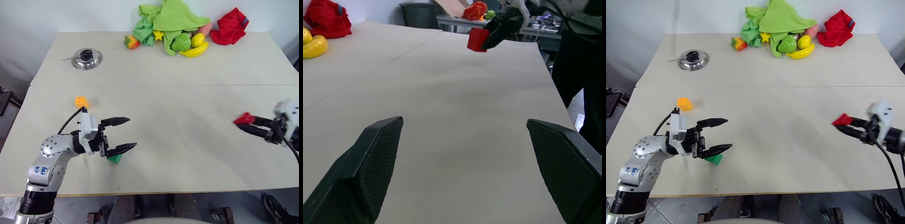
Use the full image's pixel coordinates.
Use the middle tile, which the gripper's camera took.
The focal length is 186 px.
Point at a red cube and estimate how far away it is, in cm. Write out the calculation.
Pixel: (478, 39)
Endpoints: (476, 51), (480, 28)
Size in the image = sqrt((480 - 476)**2 + (51 - 28)**2) = 23 px
Physical size ~ 4.3 cm
Depth = focal length * physical size / size in the image = 186 * 4.3 / 23 = 34.8 cm
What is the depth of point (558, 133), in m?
0.075
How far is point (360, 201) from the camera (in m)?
0.060
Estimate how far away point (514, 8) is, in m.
0.344
